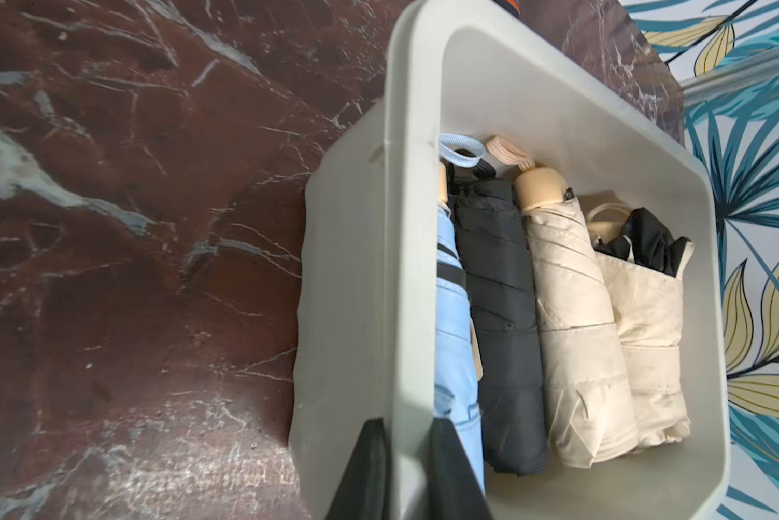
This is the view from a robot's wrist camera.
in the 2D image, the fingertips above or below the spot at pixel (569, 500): Above.
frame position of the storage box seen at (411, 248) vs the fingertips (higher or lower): Higher.
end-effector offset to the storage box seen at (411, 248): Right by 0.1 centimetres, then up by 4.4 centimetres, then forward by 1.8 centimetres.
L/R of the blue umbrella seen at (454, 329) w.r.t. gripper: Right.
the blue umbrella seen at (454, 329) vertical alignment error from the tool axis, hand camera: Up by 0.5 centimetres.
